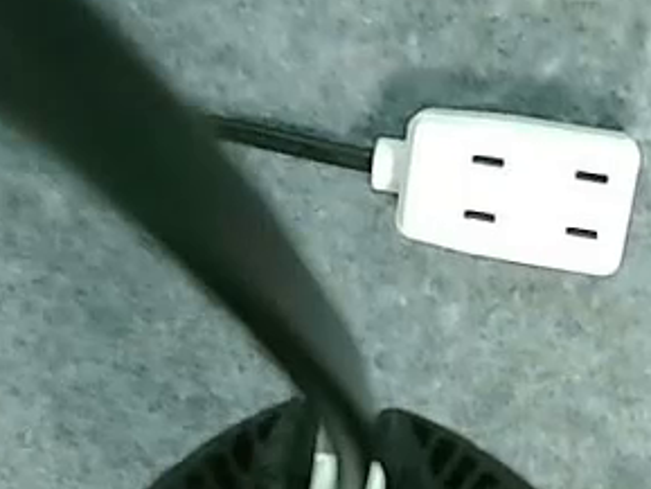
[request] Work out how far the white two-outlet socket at (516, 188) is from the camera's viewpoint. Report lengths in centimeters.
[reply] I'd say 20.9 centimeters.
[request] Could you figure out which of the point at (10, 194) and the point at (302, 429) is farther away?
[reply] Probably the point at (10, 194).
[request] How far is the point at (55, 172) from where the picture was taken? Report lengths in centimeters.
[reply] It's roughly 24.2 centimeters from the lens.
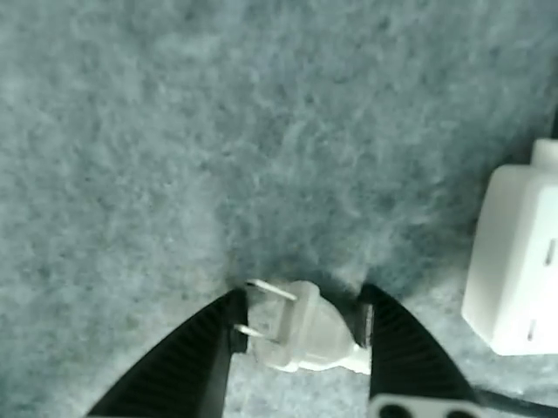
[request] Work out how far the white outlet socket at (516, 262) is from the camera's viewpoint. Report lengths in centimeters.
[reply] I'd say 9.5 centimeters.
[request] Could you figure out which of the point at (85, 36) and the white two-prong plug at (296, 333) is farther away?
[reply] Probably the white two-prong plug at (296, 333).
[request] How far is the point at (258, 376) from where the picture was taken? Report lengths in centimeters.
[reply] It's roughly 12.6 centimeters from the lens.
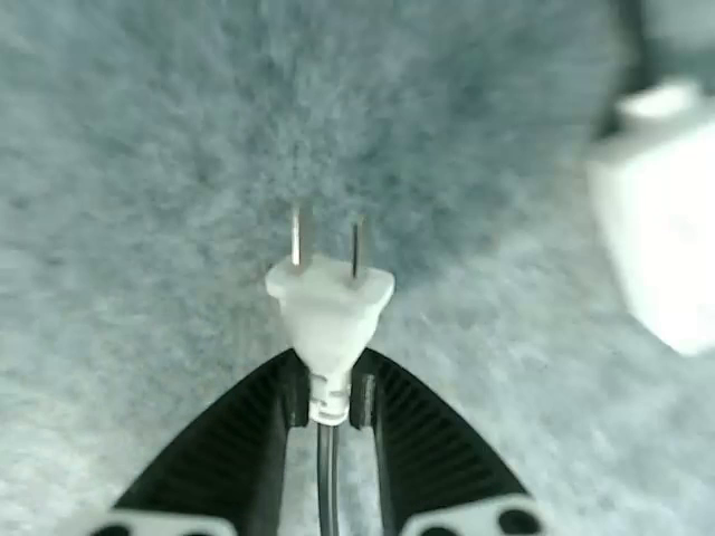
[request] Work out how far the grey carpet at (134, 168) is from the camera's viewpoint. Report lengths in centimeters.
[reply] I'd say 11.3 centimeters.
[request] Could you figure out which of the point at (253, 386) and the point at (238, 304) is farther away?
[reply] Probably the point at (238, 304).
[request] How far is the point at (565, 304) from where the picture was taken? Report lengths in centimeters.
[reply] It's roughly 12.9 centimeters from the lens.
